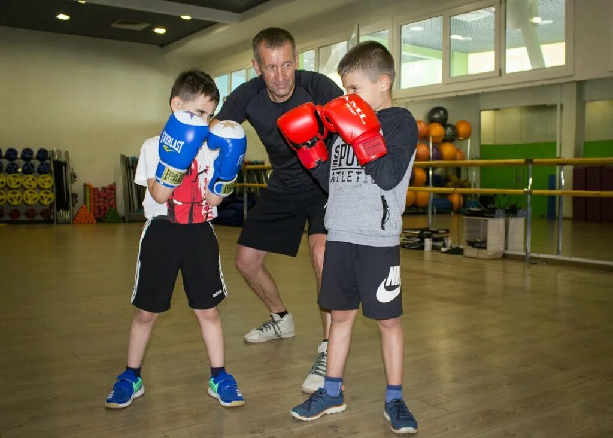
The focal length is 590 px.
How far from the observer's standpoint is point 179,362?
2.41 meters

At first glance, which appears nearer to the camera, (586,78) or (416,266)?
(416,266)

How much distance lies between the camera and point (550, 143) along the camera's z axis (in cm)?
981

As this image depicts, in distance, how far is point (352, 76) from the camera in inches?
72.1

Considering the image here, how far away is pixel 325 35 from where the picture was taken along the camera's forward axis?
387 inches

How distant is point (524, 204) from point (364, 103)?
9961 mm

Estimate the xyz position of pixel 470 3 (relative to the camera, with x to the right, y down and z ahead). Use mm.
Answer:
(2089, -2754, 7570)

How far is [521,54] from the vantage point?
23.3ft

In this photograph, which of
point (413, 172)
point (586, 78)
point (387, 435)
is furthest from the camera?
point (413, 172)

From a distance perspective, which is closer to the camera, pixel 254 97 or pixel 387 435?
pixel 387 435

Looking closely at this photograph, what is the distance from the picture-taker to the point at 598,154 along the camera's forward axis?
32.8 ft

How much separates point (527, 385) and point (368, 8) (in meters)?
7.89

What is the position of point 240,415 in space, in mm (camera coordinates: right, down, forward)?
(-205, 615, 1854)

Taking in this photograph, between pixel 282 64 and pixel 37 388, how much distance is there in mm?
1492

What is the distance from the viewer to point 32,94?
1135 cm

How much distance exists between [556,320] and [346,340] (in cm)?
178

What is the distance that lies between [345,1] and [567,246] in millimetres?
5014

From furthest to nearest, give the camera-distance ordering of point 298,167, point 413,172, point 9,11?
point 9,11 > point 413,172 > point 298,167

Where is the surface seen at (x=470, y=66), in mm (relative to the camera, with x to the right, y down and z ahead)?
(2124, -1977, 7668)

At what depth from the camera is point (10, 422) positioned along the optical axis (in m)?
1.78

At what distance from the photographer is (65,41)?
463 inches

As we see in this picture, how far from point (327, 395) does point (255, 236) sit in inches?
40.9

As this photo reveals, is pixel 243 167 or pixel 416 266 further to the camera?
pixel 243 167
